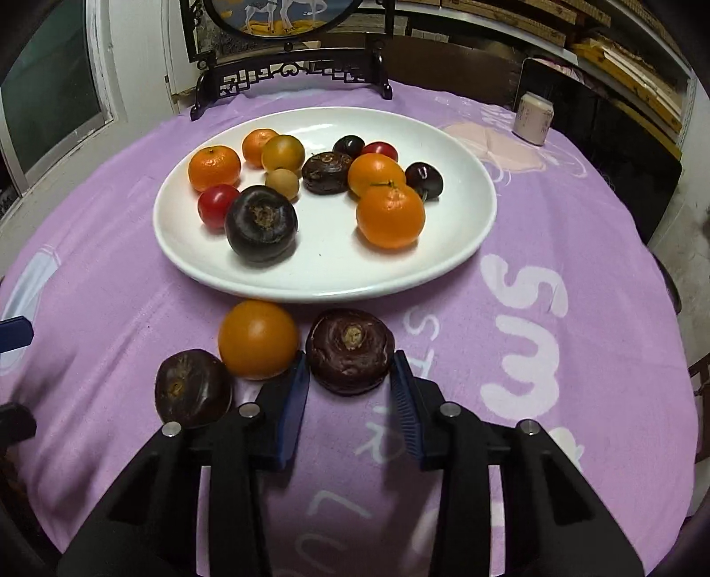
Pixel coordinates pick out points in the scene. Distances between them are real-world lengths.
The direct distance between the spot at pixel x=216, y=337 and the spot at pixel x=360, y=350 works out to 3 inches.
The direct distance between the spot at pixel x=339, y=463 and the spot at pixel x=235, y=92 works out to 25 inches.
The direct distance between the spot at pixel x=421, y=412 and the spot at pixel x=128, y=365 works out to 6 inches.
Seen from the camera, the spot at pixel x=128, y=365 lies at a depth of 5 inches.
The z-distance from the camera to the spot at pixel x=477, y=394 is 5 inches.
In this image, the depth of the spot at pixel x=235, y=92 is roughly 17 inches.
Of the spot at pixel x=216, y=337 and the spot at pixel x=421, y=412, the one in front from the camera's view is the spot at pixel x=421, y=412.
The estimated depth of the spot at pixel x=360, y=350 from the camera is 4 inches.
